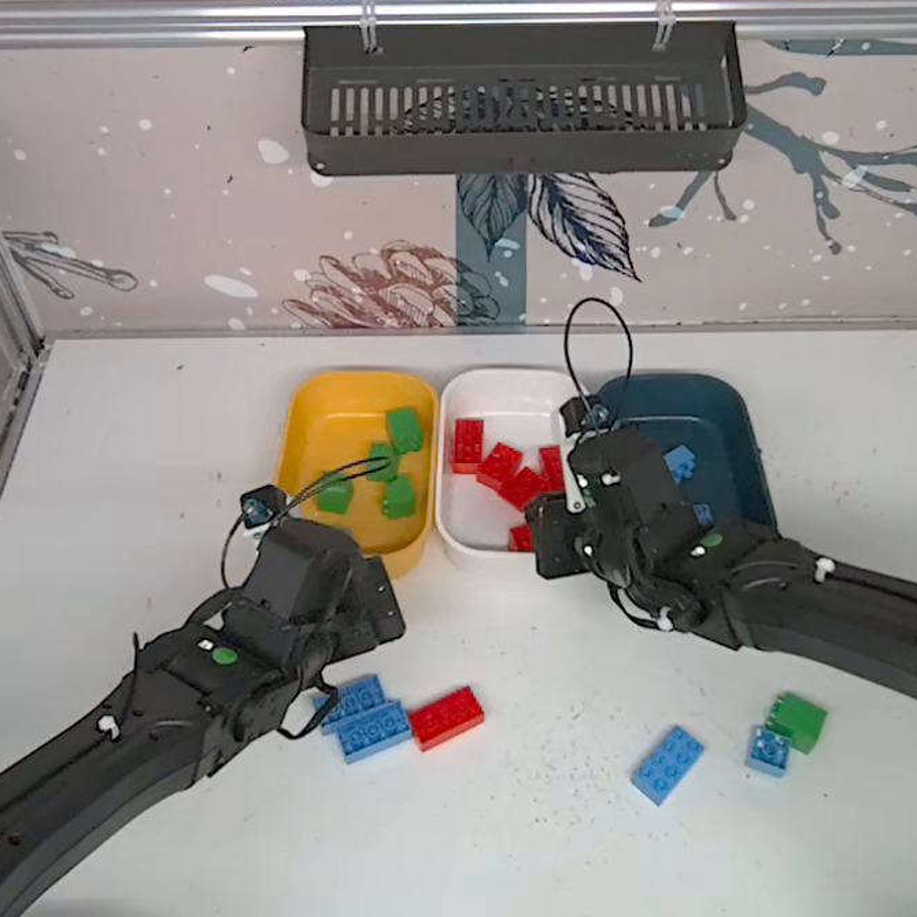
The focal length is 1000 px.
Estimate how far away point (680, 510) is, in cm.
71.4
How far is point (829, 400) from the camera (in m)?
1.165
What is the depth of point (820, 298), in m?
1.246
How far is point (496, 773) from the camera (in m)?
0.885
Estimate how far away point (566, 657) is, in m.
0.963
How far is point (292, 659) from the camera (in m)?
0.651
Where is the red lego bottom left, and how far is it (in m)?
(457, 713), 0.908 m
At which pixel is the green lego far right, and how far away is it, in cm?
(802, 723), 88.9 cm
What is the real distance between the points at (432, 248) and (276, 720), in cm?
69.1
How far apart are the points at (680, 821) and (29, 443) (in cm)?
80.2
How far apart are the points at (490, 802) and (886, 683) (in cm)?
41.8
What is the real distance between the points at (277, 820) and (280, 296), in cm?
63.2
